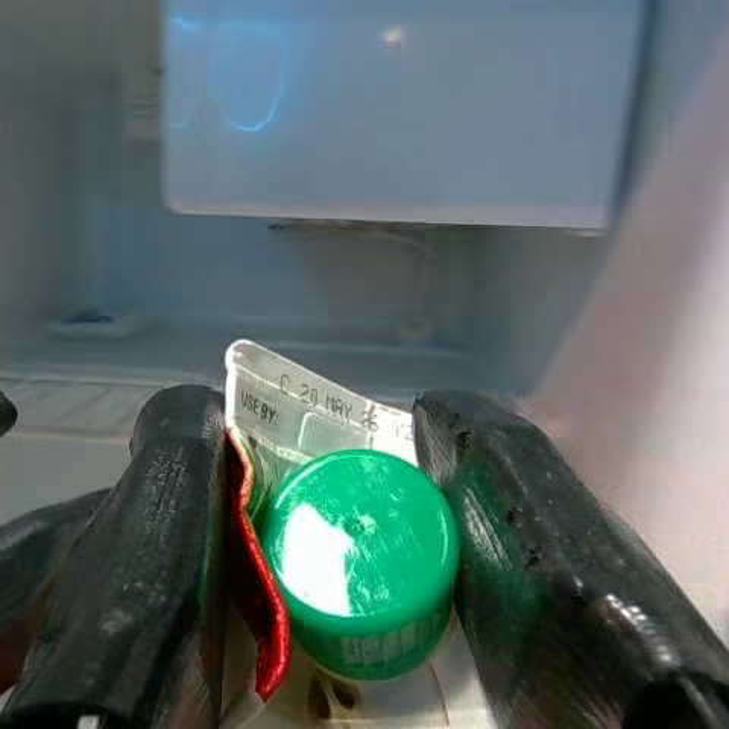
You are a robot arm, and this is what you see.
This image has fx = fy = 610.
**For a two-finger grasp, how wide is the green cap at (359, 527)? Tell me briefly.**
The physical width of the green cap at (359, 527) comes out to 2.2 cm.

